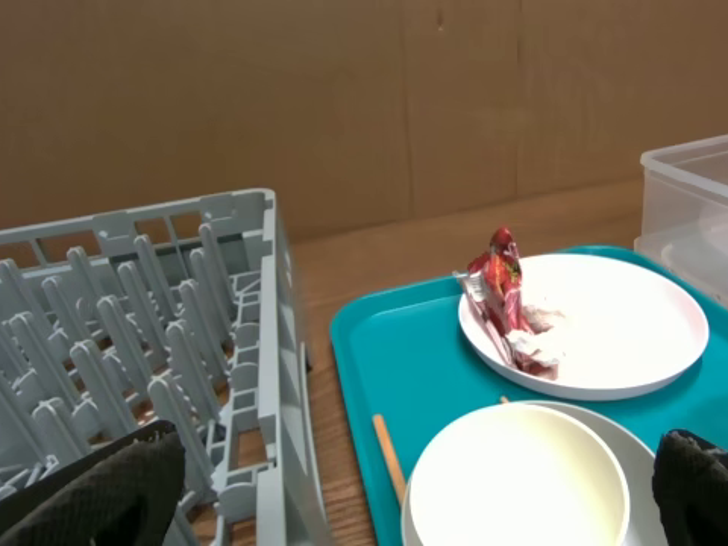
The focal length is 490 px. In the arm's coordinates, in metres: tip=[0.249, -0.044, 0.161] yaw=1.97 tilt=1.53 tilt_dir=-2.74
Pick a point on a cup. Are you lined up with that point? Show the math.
Cup: pixel (519, 470)
Where the gripper would land, going straight down: below the picture
Error right in the picture ≈ 0.033 m
Error up in the picture ≈ 0.062 m
Picture right, in the arm's axes = (cos(yaw), sin(yaw)) = (cos(1.97), sin(1.97)) = (-0.389, 0.921)
Picture up, in the arm's axes = (-sin(yaw), cos(yaw)) = (-0.921, -0.389)
Move = error right × picture right + error up × picture up = 0.033 × (-0.389, 0.921) + 0.062 × (-0.921, -0.389) = (-0.070, 0.006) m
New position = tip + move = (0.249, -0.044) + (-0.070, 0.006) = (0.179, -0.038) m
Length of the move = √((-0.070)² + 0.006²) = 0.070 m
Lined up (within 0.02 m)? 0.070 ≥ 0.02, so no
